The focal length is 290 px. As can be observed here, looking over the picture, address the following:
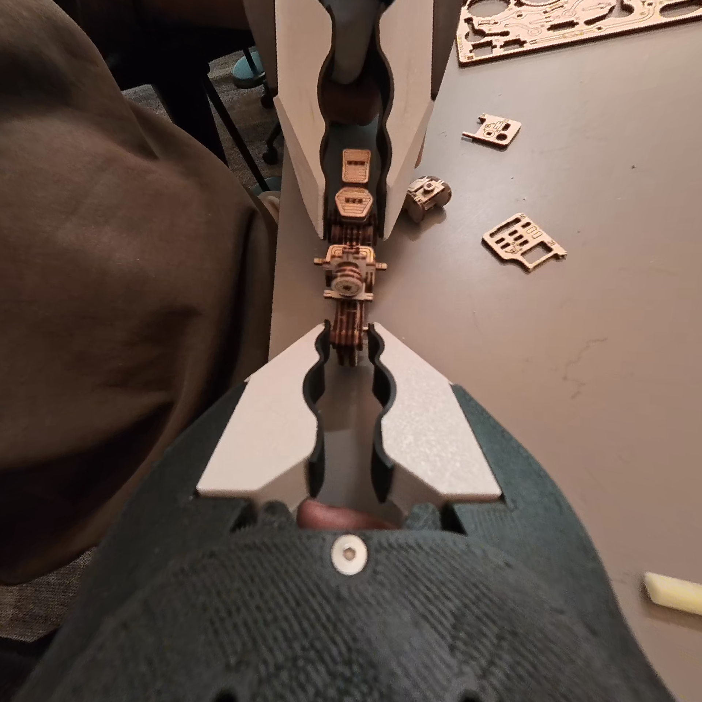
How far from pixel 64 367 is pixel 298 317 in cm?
12.5

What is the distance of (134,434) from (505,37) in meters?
0.39

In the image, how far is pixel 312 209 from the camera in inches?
6.08

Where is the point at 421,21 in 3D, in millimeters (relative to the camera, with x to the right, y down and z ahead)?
(32, -148, 132)

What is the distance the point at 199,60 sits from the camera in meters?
0.31

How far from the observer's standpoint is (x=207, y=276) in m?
0.20

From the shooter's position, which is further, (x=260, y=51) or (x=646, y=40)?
(x=646, y=40)

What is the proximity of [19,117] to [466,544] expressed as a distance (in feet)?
0.95

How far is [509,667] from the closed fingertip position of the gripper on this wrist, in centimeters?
12.9

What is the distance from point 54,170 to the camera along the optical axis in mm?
167

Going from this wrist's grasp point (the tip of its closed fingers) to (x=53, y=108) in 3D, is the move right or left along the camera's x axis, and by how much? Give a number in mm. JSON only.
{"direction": "left", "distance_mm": 186}

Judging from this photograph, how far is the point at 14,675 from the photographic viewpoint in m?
0.13

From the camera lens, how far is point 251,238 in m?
0.24

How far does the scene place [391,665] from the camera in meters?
0.04

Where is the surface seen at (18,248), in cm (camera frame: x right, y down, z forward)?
(-16.6, -5.1, 14.7)

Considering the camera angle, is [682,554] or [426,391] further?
[682,554]

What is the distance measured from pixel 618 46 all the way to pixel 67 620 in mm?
384

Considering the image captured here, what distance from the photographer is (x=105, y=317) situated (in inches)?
6.46

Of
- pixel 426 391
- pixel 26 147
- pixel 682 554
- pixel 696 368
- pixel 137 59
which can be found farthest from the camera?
pixel 137 59

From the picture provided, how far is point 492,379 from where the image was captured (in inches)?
6.03

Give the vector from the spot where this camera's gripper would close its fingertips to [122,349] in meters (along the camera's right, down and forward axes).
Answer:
(-0.132, 0.014, 0.017)

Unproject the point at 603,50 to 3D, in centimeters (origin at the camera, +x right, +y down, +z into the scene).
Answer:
(18.0, -21.5, 21.0)

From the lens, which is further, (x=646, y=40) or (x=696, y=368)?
(x=646, y=40)

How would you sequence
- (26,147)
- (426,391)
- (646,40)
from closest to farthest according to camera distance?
(426,391), (26,147), (646,40)

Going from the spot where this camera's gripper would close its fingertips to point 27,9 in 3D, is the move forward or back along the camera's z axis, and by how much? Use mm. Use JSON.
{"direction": "forward", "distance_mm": 21}

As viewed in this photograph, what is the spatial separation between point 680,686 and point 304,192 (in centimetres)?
25.3

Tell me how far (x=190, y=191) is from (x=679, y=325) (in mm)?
312
